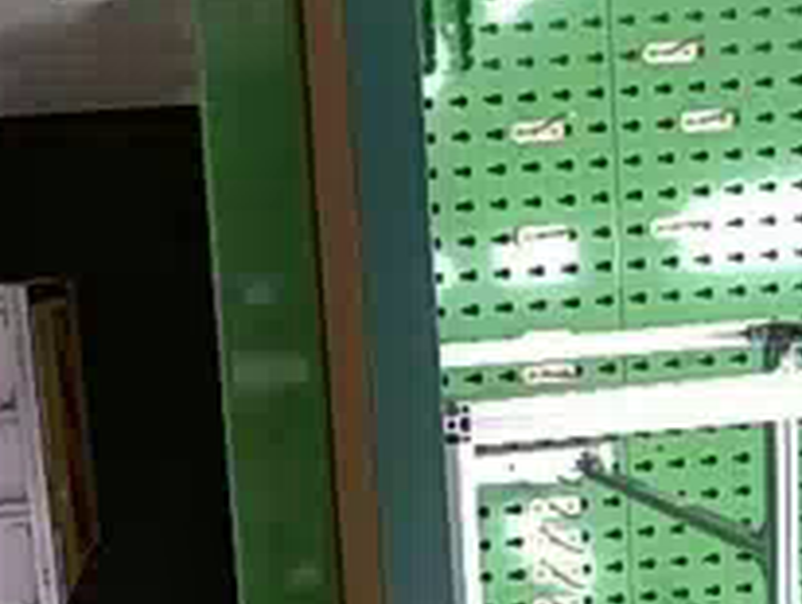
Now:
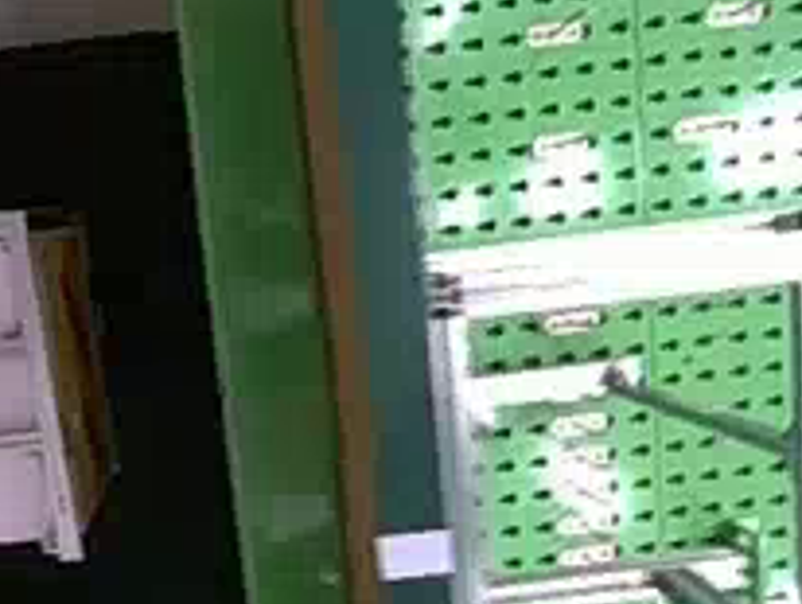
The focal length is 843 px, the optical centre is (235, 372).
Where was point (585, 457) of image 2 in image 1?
[559, 539]
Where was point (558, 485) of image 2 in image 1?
[532, 565]
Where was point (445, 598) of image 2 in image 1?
out of view
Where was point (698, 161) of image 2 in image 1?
[673, 258]
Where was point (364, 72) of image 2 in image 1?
[392, 219]
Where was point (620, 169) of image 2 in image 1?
[599, 261]
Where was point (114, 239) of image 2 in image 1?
[105, 307]
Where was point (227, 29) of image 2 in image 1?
[250, 148]
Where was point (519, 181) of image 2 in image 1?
[503, 268]
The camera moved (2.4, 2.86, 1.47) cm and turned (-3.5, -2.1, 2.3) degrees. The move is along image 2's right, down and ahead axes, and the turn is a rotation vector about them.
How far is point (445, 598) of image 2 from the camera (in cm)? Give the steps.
Match in image 1: out of view, so can't triangulate
Estimated depth ~ 34.8 cm
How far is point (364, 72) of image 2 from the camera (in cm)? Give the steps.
Match in image 1: (392, 219)
Lens distortion: small
Without the rotation = (392, 219) rotated by (3.5, 2.1, -2.3) degrees = (419, 157)
Disparity in y = 157 - 72 = 85 px
Pixels from centre = 157 - 372 = -215 px
Depth = (focal length * move down - pixels from centre * move ahead) / disparity = (843 * 2.86 - (-215) * 1.47) / 85 = (2410.98 - (-316.05)) / 85 = 2727.03 / 85 = 32.1 cm
